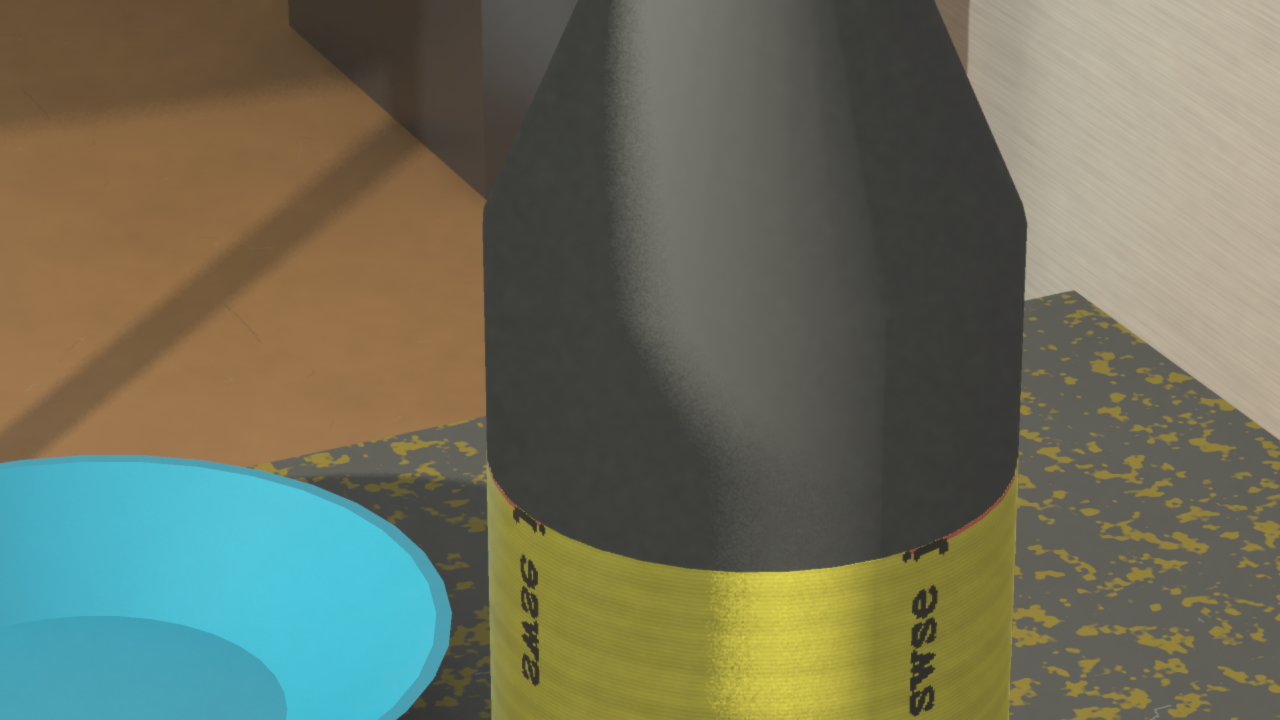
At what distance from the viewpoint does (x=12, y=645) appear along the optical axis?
0.872 m

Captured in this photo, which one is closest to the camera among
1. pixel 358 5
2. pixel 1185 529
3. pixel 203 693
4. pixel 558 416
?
pixel 558 416

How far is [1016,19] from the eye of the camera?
2.217 m

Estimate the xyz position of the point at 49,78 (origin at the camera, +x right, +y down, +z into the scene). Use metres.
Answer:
(-0.383, -0.183, 2.843)

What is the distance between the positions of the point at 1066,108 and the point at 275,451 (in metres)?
0.477

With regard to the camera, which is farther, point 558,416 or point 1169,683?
point 1169,683

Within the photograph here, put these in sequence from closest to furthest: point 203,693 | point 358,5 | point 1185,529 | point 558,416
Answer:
point 558,416 < point 203,693 < point 1185,529 < point 358,5

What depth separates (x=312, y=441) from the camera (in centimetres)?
237.0

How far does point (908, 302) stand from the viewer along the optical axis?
582 millimetres

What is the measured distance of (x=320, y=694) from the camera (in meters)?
0.847

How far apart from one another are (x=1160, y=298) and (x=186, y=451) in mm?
551

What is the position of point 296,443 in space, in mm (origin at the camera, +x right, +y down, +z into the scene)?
(-186, 45, 2368)

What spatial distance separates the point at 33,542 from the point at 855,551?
334 mm

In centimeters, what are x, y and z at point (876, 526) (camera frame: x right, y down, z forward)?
(3.2, 2.3, 59.3)

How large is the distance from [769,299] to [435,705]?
0.297m

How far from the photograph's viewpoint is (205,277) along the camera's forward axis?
8.407 feet

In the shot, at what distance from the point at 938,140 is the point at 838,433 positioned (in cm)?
4.2

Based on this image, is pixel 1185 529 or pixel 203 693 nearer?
pixel 203 693

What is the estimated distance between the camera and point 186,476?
2.944 feet

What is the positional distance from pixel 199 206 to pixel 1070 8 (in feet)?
2.267

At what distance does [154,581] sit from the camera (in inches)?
34.91

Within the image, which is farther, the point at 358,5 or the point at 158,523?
the point at 358,5

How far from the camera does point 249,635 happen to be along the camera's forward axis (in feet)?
2.862
